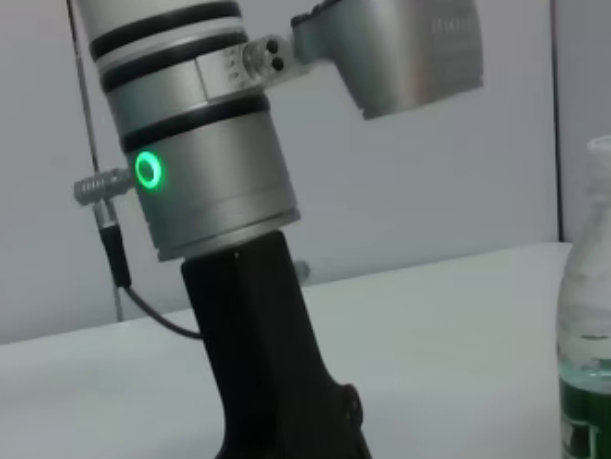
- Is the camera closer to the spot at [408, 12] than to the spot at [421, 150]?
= Yes.
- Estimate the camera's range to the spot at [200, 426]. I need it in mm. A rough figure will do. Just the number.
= 672
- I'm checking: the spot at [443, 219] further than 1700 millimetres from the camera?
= No.
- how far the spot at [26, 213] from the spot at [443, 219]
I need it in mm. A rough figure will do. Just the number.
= 358
